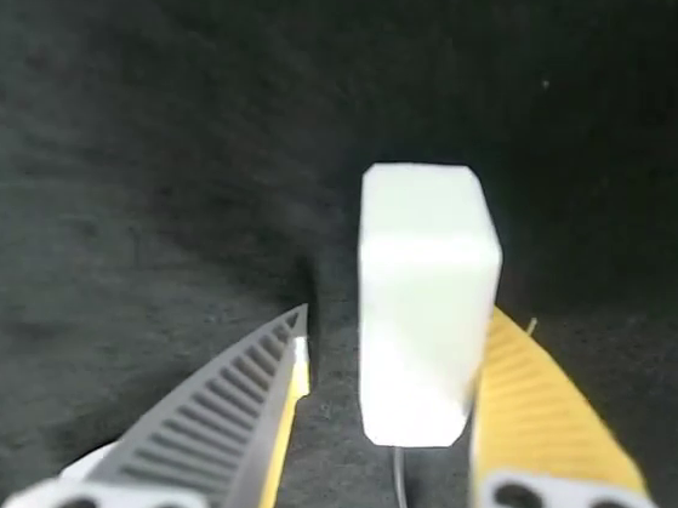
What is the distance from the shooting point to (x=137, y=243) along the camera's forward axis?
0.11 meters

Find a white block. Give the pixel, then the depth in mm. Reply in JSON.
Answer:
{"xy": [427, 269], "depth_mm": 83}

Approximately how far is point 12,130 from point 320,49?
57 mm

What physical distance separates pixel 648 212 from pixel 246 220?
8.3 centimetres

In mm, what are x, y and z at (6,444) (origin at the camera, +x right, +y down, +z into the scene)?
(-86, 49, 145)

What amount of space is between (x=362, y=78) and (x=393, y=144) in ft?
0.05

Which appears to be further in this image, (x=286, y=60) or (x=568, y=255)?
(x=568, y=255)

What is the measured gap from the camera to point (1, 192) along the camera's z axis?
0.11 m

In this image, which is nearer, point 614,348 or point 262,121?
point 262,121

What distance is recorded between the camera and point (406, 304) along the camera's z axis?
0.286 feet

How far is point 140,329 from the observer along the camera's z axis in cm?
12.6

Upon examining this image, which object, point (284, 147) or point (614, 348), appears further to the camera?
point (614, 348)

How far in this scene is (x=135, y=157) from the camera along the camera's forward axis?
0.10 m

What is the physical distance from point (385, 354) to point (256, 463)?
27 millimetres

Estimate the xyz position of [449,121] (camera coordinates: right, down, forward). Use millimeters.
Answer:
(21, -25, 102)

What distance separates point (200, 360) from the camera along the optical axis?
0.433 feet

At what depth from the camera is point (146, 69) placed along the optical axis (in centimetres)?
9.5

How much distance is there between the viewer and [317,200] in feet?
0.36
